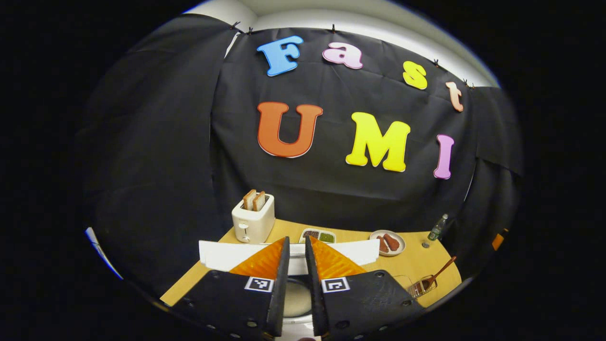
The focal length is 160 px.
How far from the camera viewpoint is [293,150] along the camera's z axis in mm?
709

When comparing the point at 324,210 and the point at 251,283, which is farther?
the point at 324,210

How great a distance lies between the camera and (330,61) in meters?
0.581

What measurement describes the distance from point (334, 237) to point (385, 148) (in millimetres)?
532

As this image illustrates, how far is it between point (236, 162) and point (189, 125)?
0.328m

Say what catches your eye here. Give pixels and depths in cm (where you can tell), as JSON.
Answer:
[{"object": "wooden table", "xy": [428, 256]}, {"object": "water bottle", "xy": [436, 228]}, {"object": "toaster", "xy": [253, 220], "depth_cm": 46.0}, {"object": "divided condiment dish", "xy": [319, 235], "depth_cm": 59.3}, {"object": "pot", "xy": [297, 298]}]

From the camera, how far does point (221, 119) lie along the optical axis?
25.74 inches

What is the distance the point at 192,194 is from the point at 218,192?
0.166m

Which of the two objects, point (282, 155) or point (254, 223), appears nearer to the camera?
point (254, 223)

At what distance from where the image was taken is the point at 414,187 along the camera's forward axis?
673mm

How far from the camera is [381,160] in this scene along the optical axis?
68.5 centimetres

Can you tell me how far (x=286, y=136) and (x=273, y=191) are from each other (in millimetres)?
311

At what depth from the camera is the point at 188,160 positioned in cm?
56.5

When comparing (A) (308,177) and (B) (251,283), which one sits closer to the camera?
(B) (251,283)

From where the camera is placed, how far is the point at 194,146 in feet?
1.904

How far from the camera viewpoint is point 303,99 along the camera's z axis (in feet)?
2.139

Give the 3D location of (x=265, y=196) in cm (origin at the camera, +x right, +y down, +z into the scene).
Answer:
(-16.1, 12.6, 63.2)

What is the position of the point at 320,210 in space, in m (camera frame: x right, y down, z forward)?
(0.091, 0.227, 0.743)
